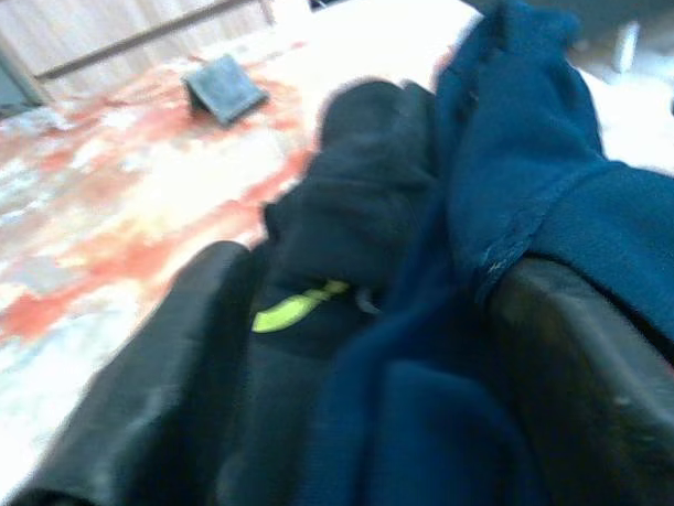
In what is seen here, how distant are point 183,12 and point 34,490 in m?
1.046

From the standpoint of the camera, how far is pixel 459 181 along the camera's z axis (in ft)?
0.346

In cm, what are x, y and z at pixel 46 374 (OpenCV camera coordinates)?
(-14.1, 5.9, 21.4)

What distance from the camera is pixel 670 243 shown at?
0.256ft

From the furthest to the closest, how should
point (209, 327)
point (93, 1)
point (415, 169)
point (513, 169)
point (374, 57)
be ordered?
point (93, 1), point (374, 57), point (415, 169), point (513, 169), point (209, 327)

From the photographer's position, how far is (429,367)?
0.297 ft

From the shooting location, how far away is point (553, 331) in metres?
0.072

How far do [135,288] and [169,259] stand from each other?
25 mm

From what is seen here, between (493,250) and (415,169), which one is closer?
(493,250)

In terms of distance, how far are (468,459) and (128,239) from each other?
26.9 cm

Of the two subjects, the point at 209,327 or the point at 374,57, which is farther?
the point at 374,57

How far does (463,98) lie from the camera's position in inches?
5.18

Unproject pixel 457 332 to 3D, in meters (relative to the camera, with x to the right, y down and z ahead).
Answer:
(0.026, 0.017, 0.096)

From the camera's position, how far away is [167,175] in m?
0.348

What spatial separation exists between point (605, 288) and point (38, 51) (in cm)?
113.7

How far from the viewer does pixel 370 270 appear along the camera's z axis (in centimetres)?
12.9

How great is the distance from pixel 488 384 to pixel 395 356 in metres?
0.019

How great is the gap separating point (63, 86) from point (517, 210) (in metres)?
1.131

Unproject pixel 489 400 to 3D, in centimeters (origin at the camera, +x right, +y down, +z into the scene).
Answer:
(2.8, 2.8, 8.2)

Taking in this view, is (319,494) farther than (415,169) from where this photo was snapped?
No

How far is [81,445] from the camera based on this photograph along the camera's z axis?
0.202ft

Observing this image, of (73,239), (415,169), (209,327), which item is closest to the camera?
(209,327)

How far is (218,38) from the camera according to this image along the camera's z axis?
960 millimetres
